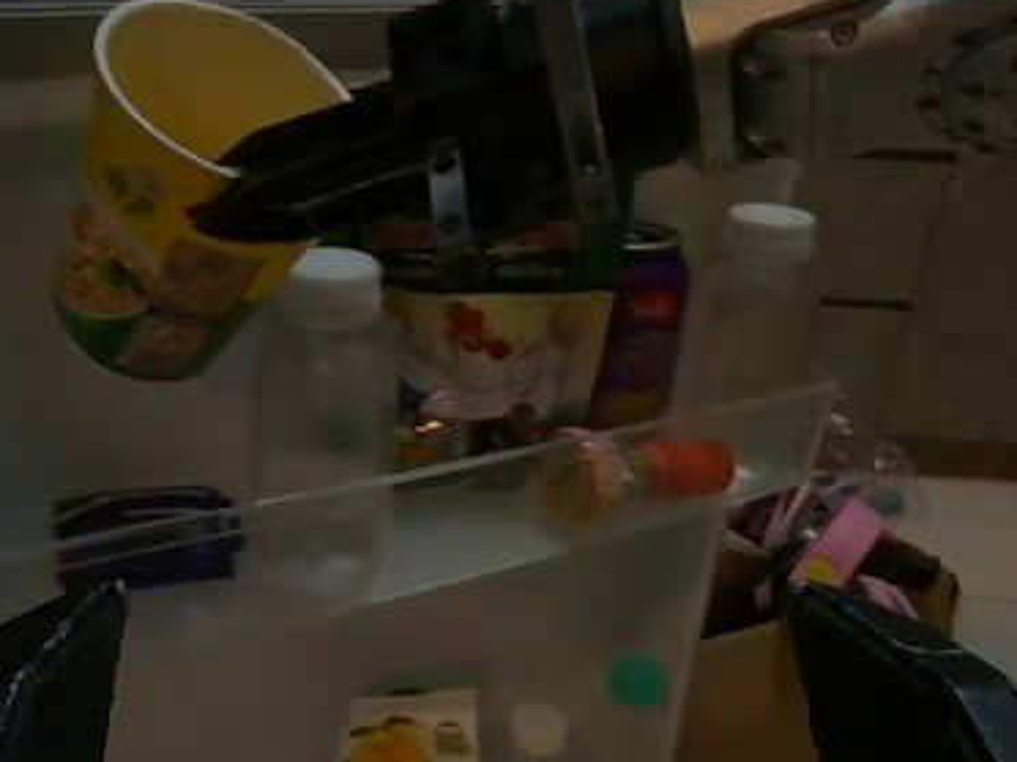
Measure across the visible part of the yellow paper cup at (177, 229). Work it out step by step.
Physical size: about 12.5 cm
Edges: (137, 375), (237, 12)
Size in the image = sqrt((237 - 137)^2 + (375 - 12)^2) = 377 px
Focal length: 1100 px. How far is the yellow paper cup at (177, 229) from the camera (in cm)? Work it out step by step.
Distance = focal length * physical size / size in the image = 1100 * 12.5 / 377 = 36.5 cm
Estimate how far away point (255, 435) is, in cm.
44.3
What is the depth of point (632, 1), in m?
0.266
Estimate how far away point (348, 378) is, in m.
0.406
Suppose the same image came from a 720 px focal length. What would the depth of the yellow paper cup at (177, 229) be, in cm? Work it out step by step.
Distance = focal length * physical size / size in the image = 720 * 12.5 / 377 = 23.9 cm
